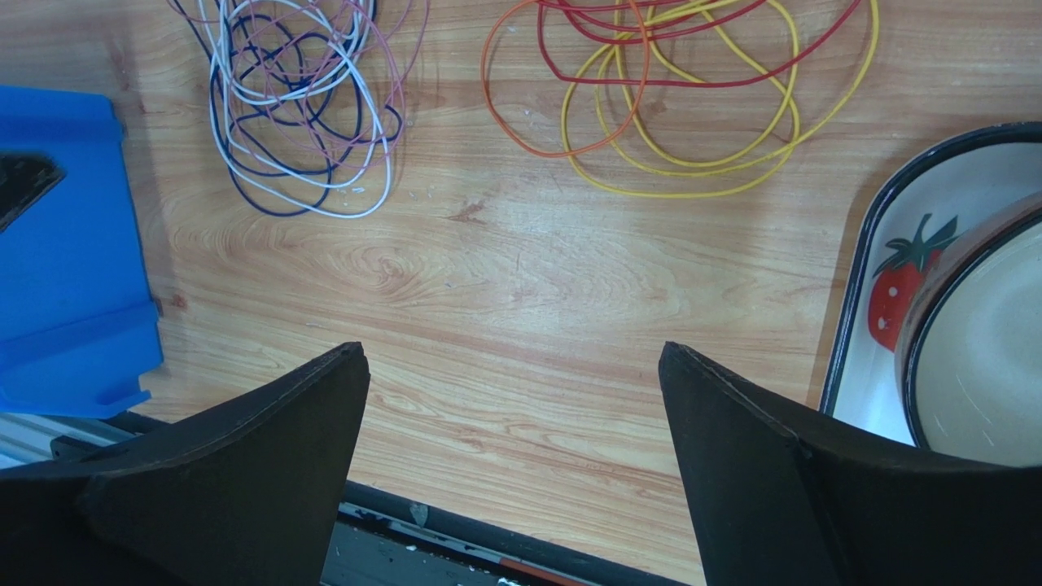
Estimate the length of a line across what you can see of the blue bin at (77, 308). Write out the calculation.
Real size ~ 22.3 cm
Edge pixels: (80, 94), (80, 416)
Apparent size = 416 - 94 = 322 px
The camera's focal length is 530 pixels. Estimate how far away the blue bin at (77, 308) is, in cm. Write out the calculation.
Depth = focal length * real size / apparent size = 530 * 22.3 / 322 = 36.7 cm
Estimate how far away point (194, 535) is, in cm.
7.0
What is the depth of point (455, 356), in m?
0.32
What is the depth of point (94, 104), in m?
0.36
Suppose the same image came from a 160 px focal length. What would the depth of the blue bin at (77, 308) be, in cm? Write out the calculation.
Depth = focal length * real size / apparent size = 160 * 22.3 / 322 = 11.1 cm
